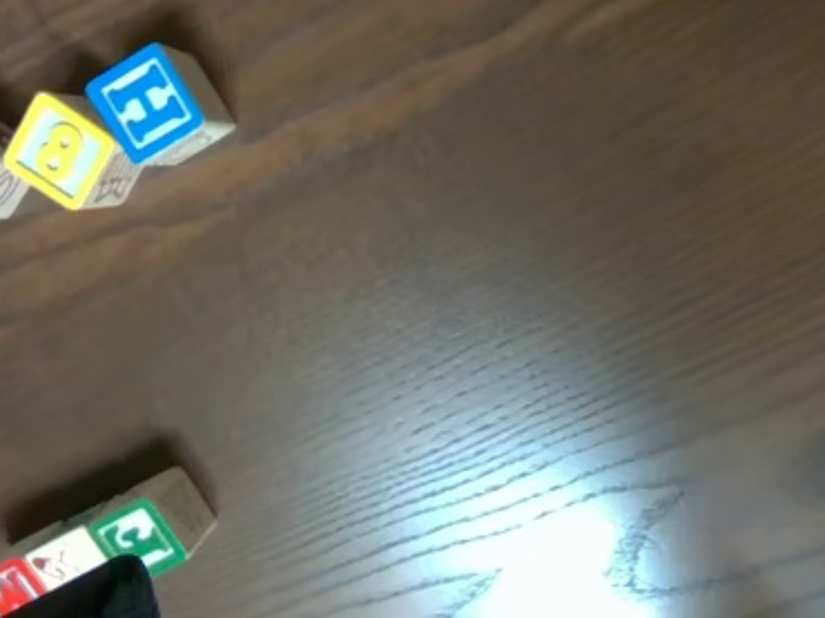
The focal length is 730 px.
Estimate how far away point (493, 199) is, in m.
0.274
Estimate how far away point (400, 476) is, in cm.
30.2
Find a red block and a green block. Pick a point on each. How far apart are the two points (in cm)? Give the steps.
Red block: at (7, 585), depth ≈ 28.4 cm
Green block: at (132, 532), depth ≈ 27.7 cm
Offset in the image plane ≈ 5.9 cm
Depth offset = 28.4 - 27.7 = 0.7 cm
Straight-line distance = √(offset in the image plane² + depth offset²) = √(5.9² + 0.7²) = 5.9 cm
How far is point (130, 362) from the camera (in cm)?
29.2
